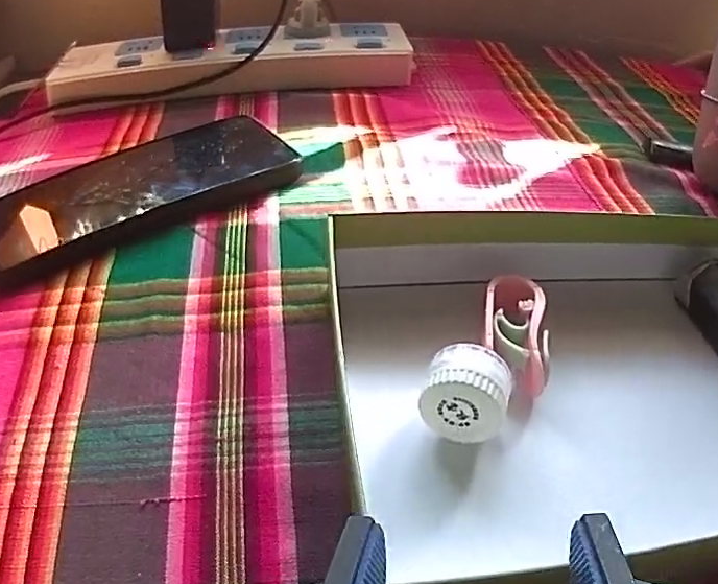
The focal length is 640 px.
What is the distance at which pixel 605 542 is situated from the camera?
3.81 inches

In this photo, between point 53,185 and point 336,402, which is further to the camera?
point 53,185

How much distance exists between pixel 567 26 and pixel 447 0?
11.6 cm

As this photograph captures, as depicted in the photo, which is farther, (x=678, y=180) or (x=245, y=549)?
(x=678, y=180)

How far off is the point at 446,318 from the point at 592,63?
1.248 feet

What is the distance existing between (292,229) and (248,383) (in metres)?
0.09

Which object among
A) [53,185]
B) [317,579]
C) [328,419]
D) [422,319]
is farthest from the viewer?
[53,185]

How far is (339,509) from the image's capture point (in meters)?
0.18

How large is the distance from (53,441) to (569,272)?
8.34 inches

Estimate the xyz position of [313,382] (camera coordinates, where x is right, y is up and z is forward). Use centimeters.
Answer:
(-1.6, -3.1, 22.3)

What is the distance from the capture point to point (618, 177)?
1.133ft

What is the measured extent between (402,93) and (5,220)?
264 mm

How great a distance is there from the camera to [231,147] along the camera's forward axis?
33.1 centimetres

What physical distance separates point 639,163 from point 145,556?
1.099 feet

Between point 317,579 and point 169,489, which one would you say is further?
point 169,489

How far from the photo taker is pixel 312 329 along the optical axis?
9.54 inches

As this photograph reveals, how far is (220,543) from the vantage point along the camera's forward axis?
6.88 inches

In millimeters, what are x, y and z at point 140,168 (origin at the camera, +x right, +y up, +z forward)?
(-114, 65, 316)

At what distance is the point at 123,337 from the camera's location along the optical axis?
0.24m

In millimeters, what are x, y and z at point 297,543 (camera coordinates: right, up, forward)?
(-19, -71, 175)

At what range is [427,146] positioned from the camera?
0.35 metres

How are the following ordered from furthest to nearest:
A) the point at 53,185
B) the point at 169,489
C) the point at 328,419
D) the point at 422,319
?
1. the point at 53,185
2. the point at 422,319
3. the point at 328,419
4. the point at 169,489

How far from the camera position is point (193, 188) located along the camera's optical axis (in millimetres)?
299
